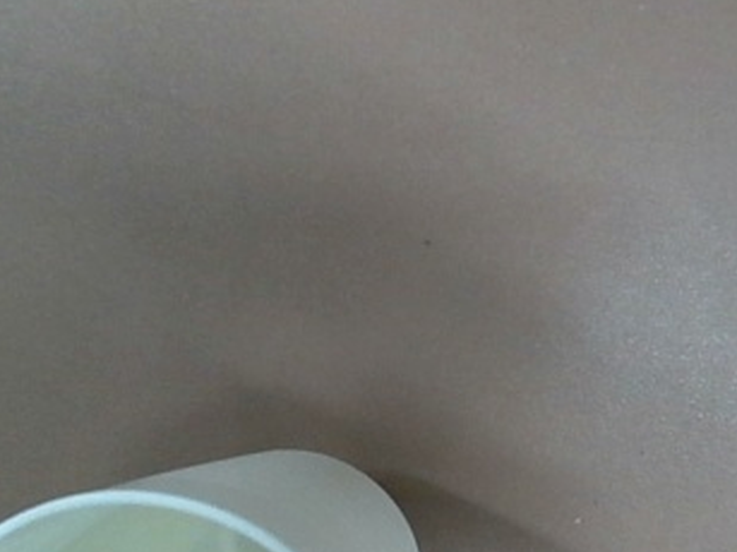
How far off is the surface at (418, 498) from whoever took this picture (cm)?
22.5

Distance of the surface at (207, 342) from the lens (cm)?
23.3

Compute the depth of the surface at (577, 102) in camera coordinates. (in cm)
21.9

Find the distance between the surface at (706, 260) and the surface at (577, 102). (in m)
0.049

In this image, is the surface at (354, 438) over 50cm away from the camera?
no

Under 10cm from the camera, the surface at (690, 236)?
no

